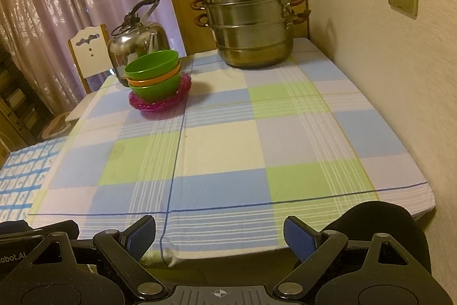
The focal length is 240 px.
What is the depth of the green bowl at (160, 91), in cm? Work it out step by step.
Real span ≈ 11.6 cm
Edges: (137, 95), (180, 82)
Span in pixels = √((180 − 137)² + (95 − 82)²) = 45 px
Depth = focal length × real span / span in pixels = 240 × 11.6 / 45 = 61.9 cm
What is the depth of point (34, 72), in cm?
170.0
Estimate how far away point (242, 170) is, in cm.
42.7
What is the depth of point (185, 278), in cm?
36.5
